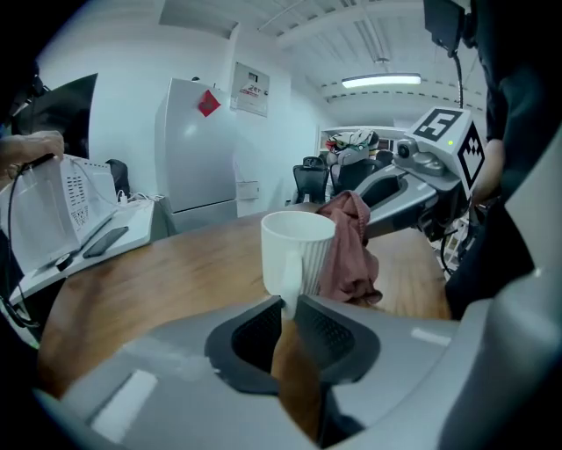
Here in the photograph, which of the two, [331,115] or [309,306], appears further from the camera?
[331,115]

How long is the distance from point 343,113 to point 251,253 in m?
3.614

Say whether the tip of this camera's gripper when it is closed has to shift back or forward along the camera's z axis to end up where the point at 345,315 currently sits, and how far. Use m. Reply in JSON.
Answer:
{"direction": "back", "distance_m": 0.044}

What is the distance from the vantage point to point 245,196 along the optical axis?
4.764 ft

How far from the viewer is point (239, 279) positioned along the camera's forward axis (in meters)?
0.191

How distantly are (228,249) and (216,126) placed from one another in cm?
93.7

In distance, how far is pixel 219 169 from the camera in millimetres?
850

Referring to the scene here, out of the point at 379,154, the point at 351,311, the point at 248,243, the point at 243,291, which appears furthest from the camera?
the point at 379,154

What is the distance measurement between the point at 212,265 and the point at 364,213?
0.790 feet

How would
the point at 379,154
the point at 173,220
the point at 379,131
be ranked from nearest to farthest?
the point at 173,220, the point at 379,154, the point at 379,131

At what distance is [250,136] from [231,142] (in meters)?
0.554

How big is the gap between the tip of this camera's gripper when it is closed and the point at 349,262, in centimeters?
5.9

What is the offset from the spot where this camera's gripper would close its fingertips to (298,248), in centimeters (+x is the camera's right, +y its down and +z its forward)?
(0.4, -3.6, 0.9)

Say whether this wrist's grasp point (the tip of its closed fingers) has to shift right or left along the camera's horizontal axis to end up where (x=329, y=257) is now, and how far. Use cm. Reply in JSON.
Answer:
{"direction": "right", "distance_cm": 3.3}

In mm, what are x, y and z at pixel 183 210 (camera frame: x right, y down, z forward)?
(-652, -119, 733)

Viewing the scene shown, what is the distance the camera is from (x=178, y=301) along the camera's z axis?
0.139 metres

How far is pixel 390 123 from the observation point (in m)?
1.990

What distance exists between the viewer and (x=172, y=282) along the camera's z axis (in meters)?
0.165

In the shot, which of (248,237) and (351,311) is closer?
(351,311)

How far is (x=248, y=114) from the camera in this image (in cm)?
113.2

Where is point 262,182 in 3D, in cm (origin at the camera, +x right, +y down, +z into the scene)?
(-28.4, -58.2, 159.2)

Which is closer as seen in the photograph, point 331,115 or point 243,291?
point 243,291

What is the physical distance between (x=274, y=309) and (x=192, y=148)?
3.198 feet

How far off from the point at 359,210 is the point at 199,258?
27.3 cm

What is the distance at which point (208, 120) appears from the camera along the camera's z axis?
65.5 cm

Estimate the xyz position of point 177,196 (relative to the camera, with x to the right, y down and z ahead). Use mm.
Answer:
(-660, -201, 676)

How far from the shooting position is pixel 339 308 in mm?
76
